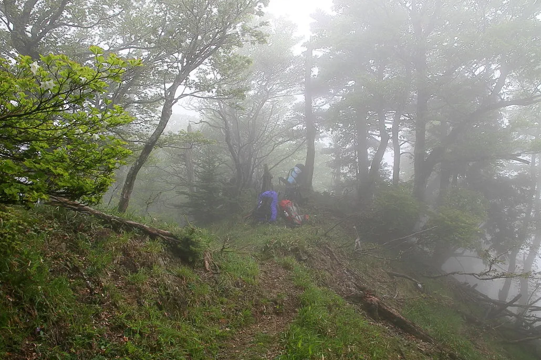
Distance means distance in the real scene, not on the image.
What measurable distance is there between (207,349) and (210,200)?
10.5 m

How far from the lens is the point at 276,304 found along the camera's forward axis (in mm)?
6197

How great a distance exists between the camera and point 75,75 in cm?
216

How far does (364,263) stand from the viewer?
11108 mm

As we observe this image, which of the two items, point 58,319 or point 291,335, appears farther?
point 291,335

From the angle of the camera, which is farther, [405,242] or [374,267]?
[405,242]

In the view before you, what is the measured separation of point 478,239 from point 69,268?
17273mm

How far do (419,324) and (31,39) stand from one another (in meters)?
14.4

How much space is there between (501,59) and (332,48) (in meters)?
9.15

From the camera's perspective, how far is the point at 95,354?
328 centimetres

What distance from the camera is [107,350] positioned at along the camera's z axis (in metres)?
3.37

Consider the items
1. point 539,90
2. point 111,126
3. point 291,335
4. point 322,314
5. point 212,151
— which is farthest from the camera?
point 212,151

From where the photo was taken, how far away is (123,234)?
17.2ft

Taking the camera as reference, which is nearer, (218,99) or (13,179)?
(13,179)

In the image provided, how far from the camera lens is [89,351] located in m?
3.27

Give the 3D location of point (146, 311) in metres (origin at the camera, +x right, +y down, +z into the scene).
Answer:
(-1.95, 2.07, 4.28)

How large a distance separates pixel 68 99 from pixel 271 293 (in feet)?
18.6

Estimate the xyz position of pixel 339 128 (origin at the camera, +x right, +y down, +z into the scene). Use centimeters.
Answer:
(480, -362, 1914)

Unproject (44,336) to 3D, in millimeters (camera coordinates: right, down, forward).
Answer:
(-2571, 1784, 3091)

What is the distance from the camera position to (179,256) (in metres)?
5.98

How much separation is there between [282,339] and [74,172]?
413cm

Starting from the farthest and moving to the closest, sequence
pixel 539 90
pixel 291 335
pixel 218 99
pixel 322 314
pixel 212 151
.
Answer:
pixel 212 151 → pixel 539 90 → pixel 218 99 → pixel 322 314 → pixel 291 335

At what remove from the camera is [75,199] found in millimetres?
2821
